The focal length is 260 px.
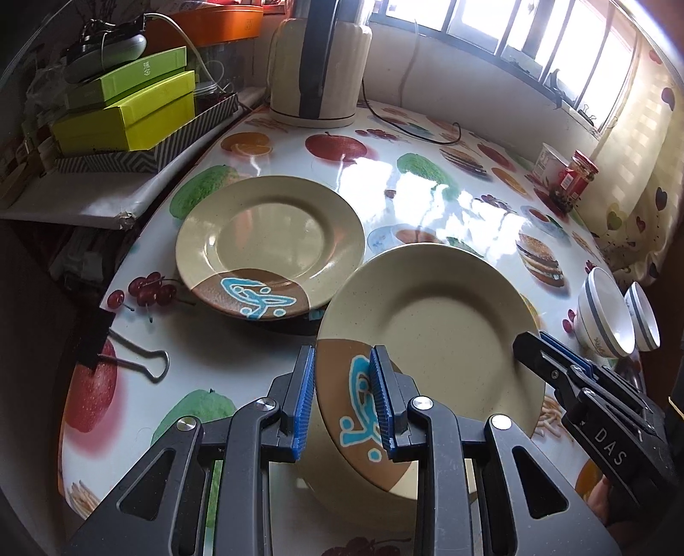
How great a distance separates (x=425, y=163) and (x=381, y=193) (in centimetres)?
12.7

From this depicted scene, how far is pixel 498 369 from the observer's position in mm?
135

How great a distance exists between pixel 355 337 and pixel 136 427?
0.155 metres

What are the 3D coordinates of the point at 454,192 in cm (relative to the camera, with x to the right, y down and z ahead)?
(14.9, -12.4, 30.5)

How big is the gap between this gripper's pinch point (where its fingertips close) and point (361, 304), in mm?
28

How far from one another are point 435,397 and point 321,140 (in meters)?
0.333

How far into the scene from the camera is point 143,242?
18.8 centimetres

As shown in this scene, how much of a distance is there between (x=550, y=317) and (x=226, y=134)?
0.476 m

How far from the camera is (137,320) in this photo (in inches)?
5.98

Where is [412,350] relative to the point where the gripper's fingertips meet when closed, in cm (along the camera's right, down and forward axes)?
(3.9, 0.0, 0.5)

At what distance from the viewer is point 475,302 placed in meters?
0.152

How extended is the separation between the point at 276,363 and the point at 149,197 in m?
0.248

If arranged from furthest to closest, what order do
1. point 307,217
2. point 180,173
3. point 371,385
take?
point 180,173, point 307,217, point 371,385

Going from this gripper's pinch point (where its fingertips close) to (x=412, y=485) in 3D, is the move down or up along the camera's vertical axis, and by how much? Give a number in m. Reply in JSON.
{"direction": "down", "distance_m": 0.052}

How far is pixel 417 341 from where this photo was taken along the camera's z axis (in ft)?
0.454

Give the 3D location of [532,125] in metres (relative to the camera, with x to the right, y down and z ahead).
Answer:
(0.503, -0.420, 0.448)

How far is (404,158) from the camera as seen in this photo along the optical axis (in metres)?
0.329

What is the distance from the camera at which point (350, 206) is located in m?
0.219

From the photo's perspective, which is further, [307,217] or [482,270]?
[307,217]

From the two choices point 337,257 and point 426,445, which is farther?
point 337,257

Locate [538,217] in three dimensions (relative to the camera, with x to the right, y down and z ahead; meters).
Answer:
(0.331, -0.117, 0.335)

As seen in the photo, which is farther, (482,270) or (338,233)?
(338,233)

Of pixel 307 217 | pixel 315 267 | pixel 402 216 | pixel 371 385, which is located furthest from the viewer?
pixel 402 216

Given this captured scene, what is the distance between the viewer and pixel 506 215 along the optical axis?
1.006ft

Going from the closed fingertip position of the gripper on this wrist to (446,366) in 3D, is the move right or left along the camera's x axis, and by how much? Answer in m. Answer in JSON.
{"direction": "right", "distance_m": 0.060}

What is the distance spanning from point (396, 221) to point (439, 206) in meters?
0.073

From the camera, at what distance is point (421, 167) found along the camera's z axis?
0.323 m
